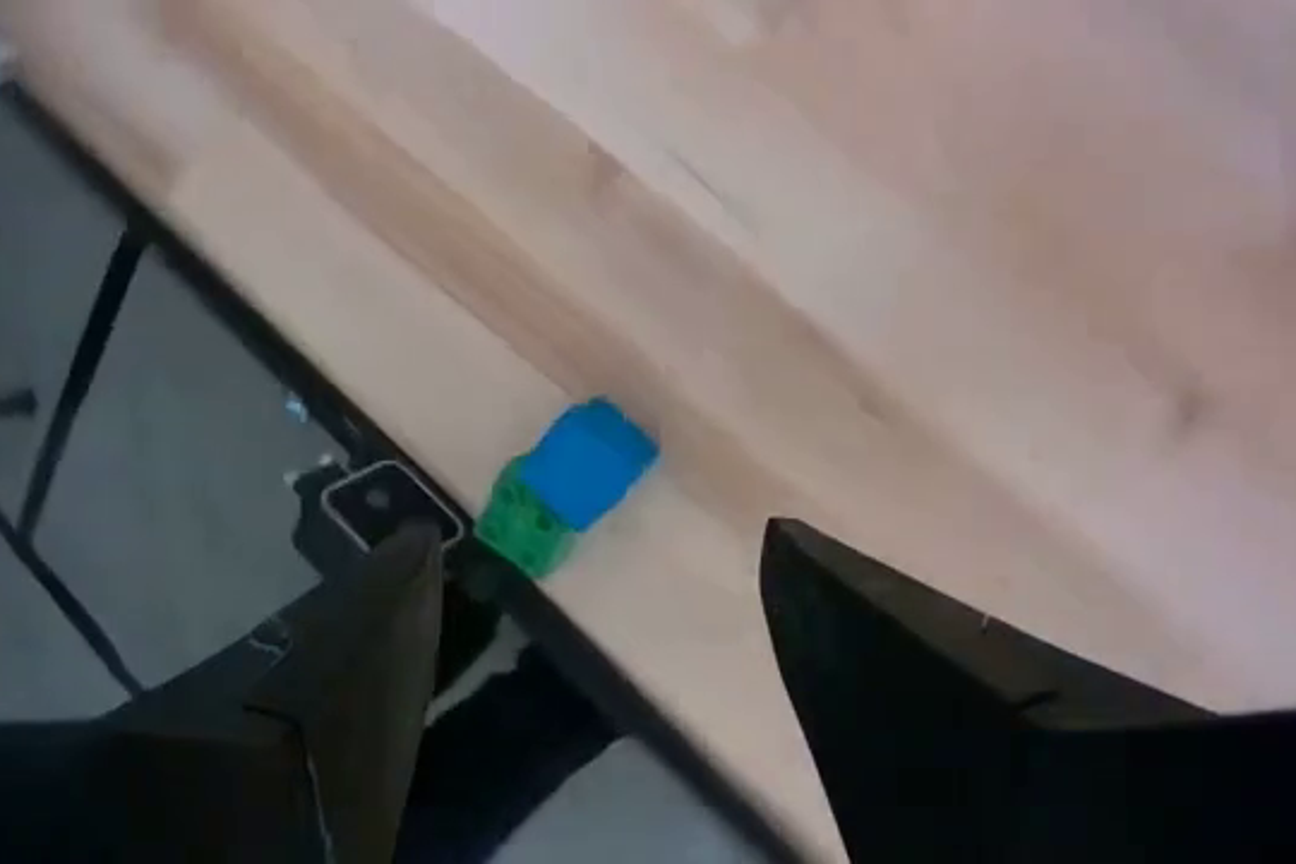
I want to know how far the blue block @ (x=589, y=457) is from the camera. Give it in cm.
Approx. 25.1 cm

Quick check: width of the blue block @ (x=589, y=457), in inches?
Approx. 1.5 in

